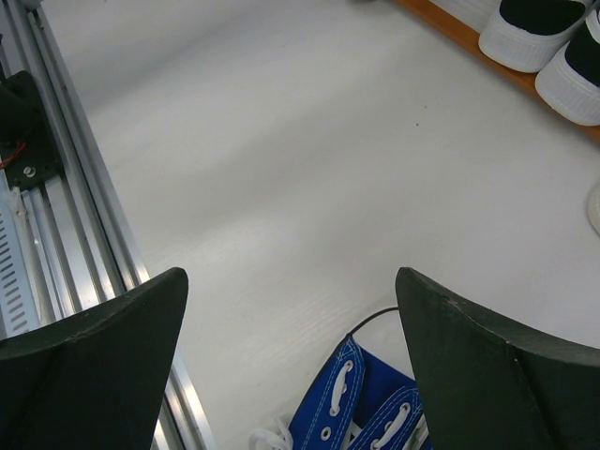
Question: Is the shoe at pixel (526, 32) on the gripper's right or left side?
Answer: right

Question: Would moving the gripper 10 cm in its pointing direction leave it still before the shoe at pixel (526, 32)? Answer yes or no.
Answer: yes

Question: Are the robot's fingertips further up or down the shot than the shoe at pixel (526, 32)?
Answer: down

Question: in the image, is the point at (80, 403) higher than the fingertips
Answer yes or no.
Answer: no

